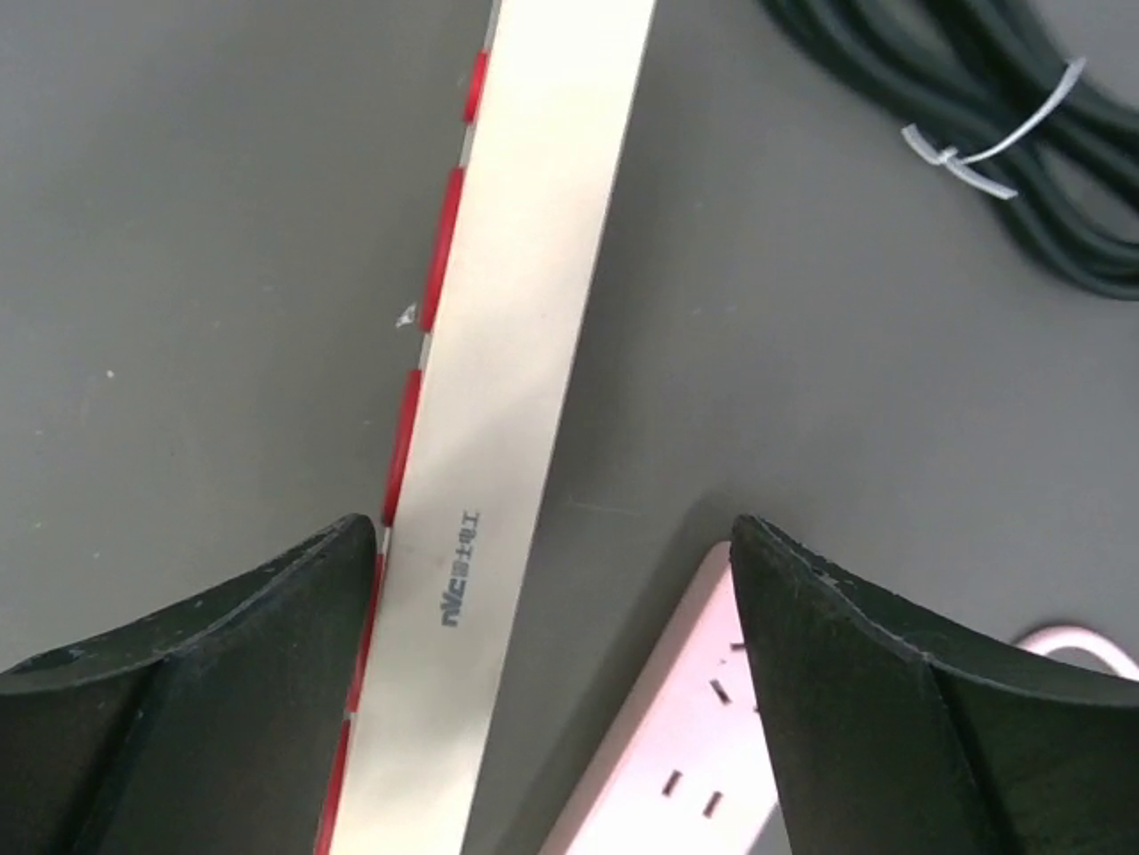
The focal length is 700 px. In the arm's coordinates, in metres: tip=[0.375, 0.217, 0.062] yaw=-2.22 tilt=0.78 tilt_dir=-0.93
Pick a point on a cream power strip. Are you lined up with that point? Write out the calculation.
Cream power strip: pixel (678, 779)
Where the gripper would land if lowered straight down: (511, 486)
Error right in the image ≈ 0.039 m
Error up in the image ≈ -0.077 m
Image right, in the arm's axes = (cos(yaw), sin(yaw)) = (cos(-2.22), sin(-2.22)) = (-0.605, -0.797)
Image up, in the arm's axes = (-sin(yaw), cos(yaw)) = (0.797, -0.605)
Move = error right × image right + error up × image up = 0.039 × (-0.605, -0.797) + (-0.077) × (0.797, -0.605) = (-0.085, 0.016) m
New position = tip + move = (0.375, 0.217) + (-0.085, 0.016) = (0.290, 0.233) m
Length of the move = √((-0.085)² + 0.016²) = 0.086 m
Lined up (within 0.02 m)? 0.086 ≥ 0.02, so no
